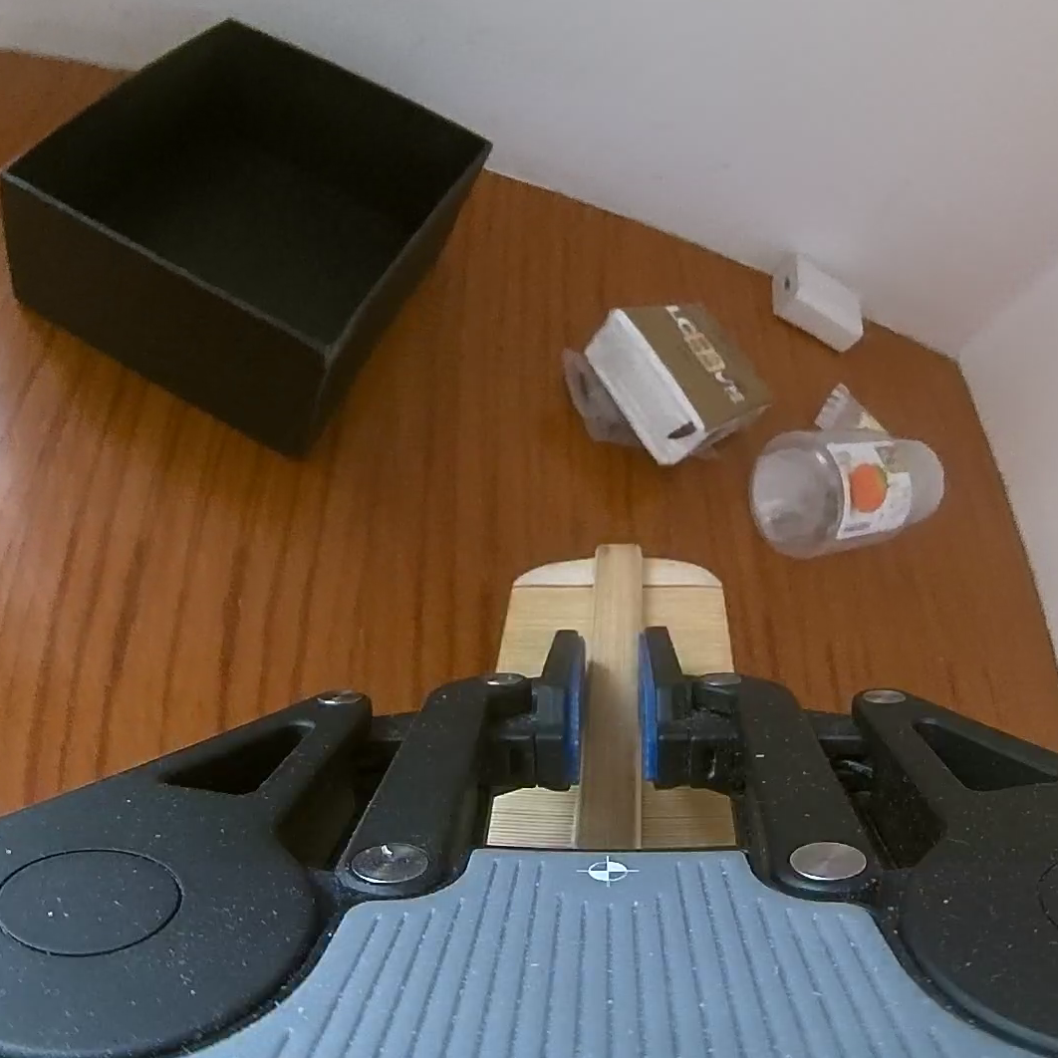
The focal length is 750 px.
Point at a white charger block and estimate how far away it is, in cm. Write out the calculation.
Position in the image: (820, 302)
Edges: (773, 275), (862, 334)
Size in pixels = √((862 - 773)² + (334 - 275)²) = 107 px
Actual size ≈ 6.0 cm
Distance = focal length × actual size / size in pixels = 750 × 6.0 / 107 = 42.1 cm
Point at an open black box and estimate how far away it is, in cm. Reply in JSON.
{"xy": [247, 222], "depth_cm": 25.5}
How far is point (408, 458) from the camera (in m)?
0.24
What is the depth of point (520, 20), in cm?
27.9
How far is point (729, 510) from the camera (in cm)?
30.5
